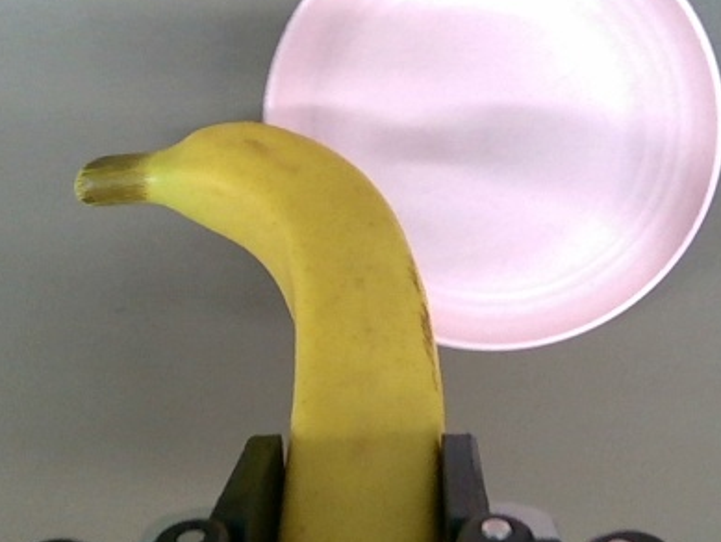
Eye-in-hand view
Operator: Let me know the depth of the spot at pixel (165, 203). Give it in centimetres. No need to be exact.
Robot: About 21 centimetres
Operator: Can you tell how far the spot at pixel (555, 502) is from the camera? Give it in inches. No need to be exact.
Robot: About 16 inches
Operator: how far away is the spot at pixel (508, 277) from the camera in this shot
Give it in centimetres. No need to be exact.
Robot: About 34 centimetres
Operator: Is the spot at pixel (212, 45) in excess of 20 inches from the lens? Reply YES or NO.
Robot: NO
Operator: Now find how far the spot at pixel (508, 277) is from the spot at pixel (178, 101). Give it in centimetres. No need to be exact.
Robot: About 18 centimetres
